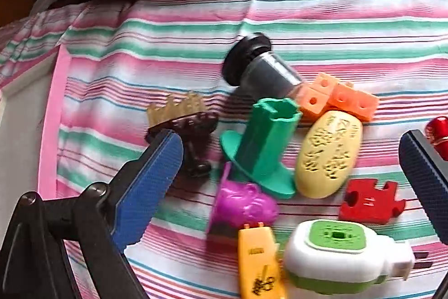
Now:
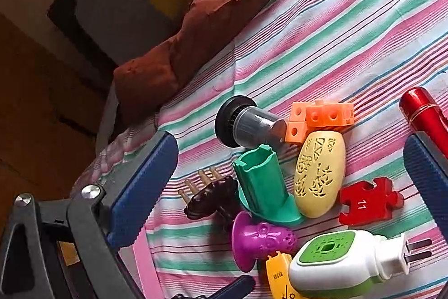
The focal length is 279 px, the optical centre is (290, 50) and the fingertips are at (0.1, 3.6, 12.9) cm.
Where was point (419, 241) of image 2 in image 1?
[418, 252]
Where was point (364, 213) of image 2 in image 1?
[369, 210]
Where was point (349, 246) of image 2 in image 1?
[364, 239]
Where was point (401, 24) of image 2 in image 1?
[438, 59]
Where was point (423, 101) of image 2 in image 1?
out of view
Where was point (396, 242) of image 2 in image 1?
[405, 247]
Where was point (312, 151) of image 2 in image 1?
[333, 129]
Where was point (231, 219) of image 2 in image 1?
[197, 162]
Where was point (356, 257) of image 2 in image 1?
[373, 253]
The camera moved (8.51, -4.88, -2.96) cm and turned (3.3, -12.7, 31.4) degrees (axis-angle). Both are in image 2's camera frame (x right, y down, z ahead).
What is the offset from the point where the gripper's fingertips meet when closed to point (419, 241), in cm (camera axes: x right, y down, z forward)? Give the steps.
Match in image 1: (418, 252)
Lens distortion: too large to triangulate
Depth ~ 13.1 cm
Right of the camera ~ 8.2 cm
Down from the camera ~ 12.0 cm
Offset = (right, down, depth) - fingertips = (8.2, 12.0, 13.1) - (0.1, 3.6, 12.9) = (8.1, 8.4, 0.2) cm
Would the fingertips close on that exact spot? no
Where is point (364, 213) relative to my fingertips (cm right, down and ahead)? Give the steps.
Match in image 1: (369, 210)
Lens distortion: too large to triangulate
Depth ~ 16.5 cm
Right of the camera ~ 5.2 cm
Down from the camera ~ 11.3 cm
Offset = (right, down, depth) - fingertips = (5.2, 11.3, 16.5) - (0.1, 3.6, 12.9) = (5.1, 7.7, 3.6) cm
Would the fingertips close on that exact spot? no
